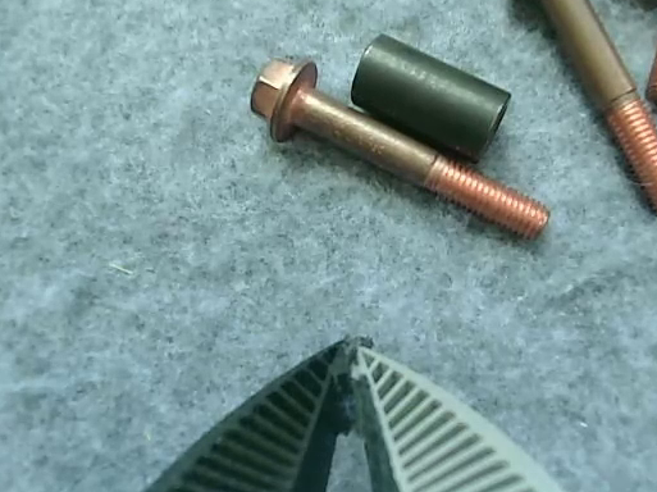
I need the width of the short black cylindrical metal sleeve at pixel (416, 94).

That'd be about 18 mm.

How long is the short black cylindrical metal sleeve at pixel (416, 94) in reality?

Probably 35 mm.

